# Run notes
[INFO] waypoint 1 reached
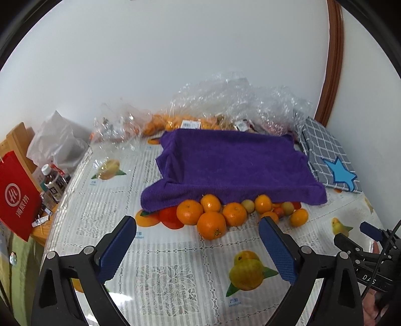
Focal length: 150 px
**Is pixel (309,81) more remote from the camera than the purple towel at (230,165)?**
Yes.

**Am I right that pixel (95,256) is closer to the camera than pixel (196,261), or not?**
Yes.

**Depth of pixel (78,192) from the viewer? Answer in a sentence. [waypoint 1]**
The distance from the camera to pixel (78,192) is 26.4 cm.

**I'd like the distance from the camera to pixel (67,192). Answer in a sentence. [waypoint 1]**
The z-distance from the camera to pixel (67,192) is 25.9 cm.

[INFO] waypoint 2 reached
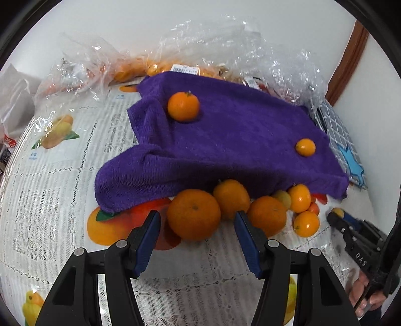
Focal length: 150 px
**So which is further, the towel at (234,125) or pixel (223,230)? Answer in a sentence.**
Given the towel at (234,125) and pixel (223,230), the farther one from the lens is the towel at (234,125).

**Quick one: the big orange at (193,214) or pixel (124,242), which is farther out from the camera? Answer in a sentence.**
Depth comparison of pixel (124,242) and the big orange at (193,214): the farther is the big orange at (193,214).

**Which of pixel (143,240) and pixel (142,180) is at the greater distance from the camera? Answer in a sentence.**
In terms of distance to the camera, between pixel (143,240) and pixel (142,180) the larger belongs to pixel (142,180).

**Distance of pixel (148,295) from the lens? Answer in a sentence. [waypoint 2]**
The camera sees pixel (148,295) at a depth of 8.6 cm.

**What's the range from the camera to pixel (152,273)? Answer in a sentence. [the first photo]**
The z-distance from the camera to pixel (152,273) is 17.4 cm.

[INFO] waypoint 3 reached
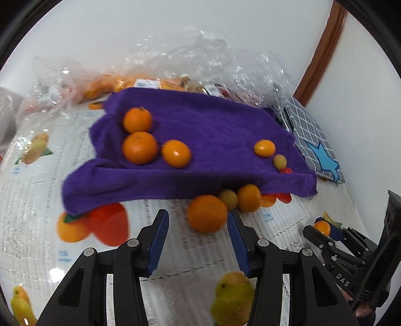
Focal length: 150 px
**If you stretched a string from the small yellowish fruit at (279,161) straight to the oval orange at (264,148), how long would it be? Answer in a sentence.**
distance from the small yellowish fruit at (279,161) to the oval orange at (264,148) is roughly 3.5 cm

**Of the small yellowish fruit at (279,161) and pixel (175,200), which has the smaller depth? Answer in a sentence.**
Of the small yellowish fruit at (279,161) and pixel (175,200), the one in front from the camera's view is pixel (175,200).

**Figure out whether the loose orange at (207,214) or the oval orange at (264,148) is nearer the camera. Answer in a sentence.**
Of the loose orange at (207,214) and the oval orange at (264,148), the one nearer the lens is the loose orange.

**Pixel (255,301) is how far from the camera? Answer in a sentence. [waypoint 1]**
From where the picture was taken, pixel (255,301) is about 14.5 cm away.

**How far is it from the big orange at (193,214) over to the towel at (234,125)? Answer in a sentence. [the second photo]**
A straight line from the big orange at (193,214) to the towel at (234,125) would be 16.5 cm long.

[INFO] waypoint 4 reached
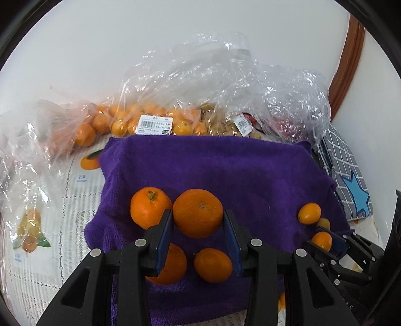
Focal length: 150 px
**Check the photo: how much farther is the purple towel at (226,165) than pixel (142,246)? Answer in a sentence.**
Measured from the camera, the purple towel at (226,165) sits behind pixel (142,246) by 15.7 cm.

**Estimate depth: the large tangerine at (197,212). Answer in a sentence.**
In this image, the depth of the large tangerine at (197,212) is roughly 10.5 cm.

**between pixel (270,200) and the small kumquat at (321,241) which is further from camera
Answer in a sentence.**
Of pixel (270,200) and the small kumquat at (321,241), the one sitting further away is pixel (270,200).

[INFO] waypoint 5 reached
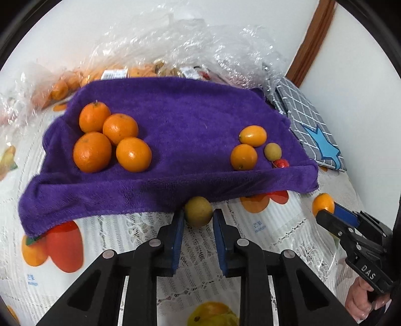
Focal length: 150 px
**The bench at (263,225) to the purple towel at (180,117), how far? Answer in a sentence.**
The distance of the bench at (263,225) from the purple towel at (180,117) is about 18.0 cm.

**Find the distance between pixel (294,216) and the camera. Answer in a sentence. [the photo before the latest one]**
The estimated depth of pixel (294,216) from the camera is 18.8 cm.

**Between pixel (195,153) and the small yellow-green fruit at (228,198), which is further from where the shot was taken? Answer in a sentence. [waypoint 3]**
Measured from the camera, the farther of the small yellow-green fruit at (228,198) and pixel (195,153) is pixel (195,153).

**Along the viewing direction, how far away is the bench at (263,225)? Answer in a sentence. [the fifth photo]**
The depth of the bench at (263,225) is 15.1 cm.

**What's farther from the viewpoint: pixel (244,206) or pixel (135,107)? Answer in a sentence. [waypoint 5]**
As for pixel (244,206) and pixel (135,107), the farther away is pixel (135,107).

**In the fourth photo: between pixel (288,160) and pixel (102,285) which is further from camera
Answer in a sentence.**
As for pixel (288,160) and pixel (102,285), the farther away is pixel (288,160).

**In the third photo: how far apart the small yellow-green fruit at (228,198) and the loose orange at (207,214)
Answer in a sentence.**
The distance of the small yellow-green fruit at (228,198) from the loose orange at (207,214) is about 3.8 cm.

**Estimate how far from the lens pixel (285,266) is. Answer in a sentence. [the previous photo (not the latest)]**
The camera depth at pixel (285,266) is 6.1 cm.

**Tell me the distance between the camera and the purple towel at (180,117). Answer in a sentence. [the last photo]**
Seen from the camera, the purple towel at (180,117) lies at a depth of 21.3 cm.

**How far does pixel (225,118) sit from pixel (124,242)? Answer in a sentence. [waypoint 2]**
The real-world distance between pixel (124,242) and pixel (225,118) is approximately 21.4 cm.

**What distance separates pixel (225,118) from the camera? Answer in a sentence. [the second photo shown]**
Pixel (225,118) is at a depth of 22.5 cm.

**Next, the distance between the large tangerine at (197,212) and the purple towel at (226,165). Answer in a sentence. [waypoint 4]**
A string stretched from the large tangerine at (197,212) to the purple towel at (226,165) would measure 13.6 cm.

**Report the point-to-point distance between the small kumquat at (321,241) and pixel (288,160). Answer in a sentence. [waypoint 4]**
The straight-line distance between the small kumquat at (321,241) and pixel (288,160) is 16.8 cm.

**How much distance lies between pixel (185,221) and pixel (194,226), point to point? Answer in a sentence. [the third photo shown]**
As the crow flies, pixel (185,221) to pixel (194,226) is 2.0 cm.

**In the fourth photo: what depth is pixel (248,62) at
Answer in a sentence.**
Looking through the camera, pixel (248,62) is about 25.4 cm away.

